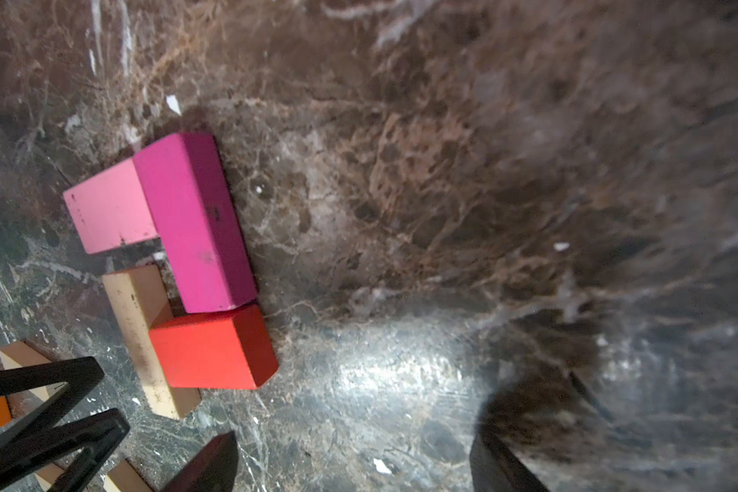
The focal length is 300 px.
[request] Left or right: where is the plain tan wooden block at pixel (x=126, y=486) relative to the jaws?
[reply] left
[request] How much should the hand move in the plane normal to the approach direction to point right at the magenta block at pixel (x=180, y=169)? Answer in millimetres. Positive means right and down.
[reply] (-60, -72)
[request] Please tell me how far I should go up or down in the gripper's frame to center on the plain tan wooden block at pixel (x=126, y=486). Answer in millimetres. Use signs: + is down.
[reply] 151
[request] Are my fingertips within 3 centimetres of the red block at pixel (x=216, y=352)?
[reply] No.
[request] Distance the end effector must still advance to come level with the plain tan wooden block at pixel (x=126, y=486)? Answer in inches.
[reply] 3.0
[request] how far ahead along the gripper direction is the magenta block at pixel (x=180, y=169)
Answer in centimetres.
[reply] 4.6
